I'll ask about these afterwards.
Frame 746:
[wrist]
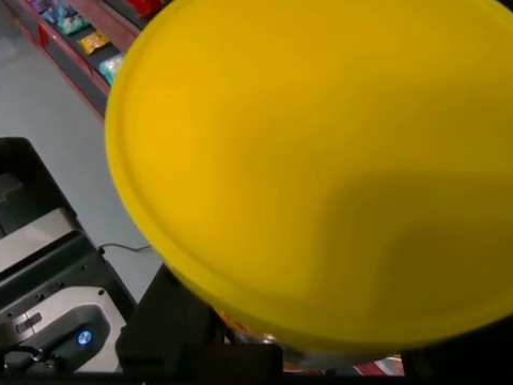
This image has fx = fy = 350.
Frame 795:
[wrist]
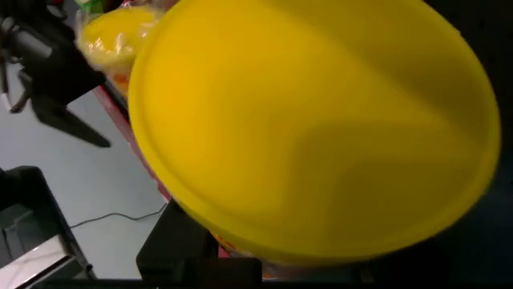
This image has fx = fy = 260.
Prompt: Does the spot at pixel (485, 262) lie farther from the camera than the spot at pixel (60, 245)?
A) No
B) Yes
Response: A

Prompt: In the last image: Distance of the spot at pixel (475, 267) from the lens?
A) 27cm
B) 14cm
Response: A

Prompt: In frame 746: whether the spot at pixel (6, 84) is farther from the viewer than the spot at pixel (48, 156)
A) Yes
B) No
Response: A

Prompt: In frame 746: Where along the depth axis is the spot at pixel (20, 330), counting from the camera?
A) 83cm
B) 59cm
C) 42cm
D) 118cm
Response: C

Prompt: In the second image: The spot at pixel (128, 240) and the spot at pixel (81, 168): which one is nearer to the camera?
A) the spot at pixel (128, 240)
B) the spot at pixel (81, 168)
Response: A

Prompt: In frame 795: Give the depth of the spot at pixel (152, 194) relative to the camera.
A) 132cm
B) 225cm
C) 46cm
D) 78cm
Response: A

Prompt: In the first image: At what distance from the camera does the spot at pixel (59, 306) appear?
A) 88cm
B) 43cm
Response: B

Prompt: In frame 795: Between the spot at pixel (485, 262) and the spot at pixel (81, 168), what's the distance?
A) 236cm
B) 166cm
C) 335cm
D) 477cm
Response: B

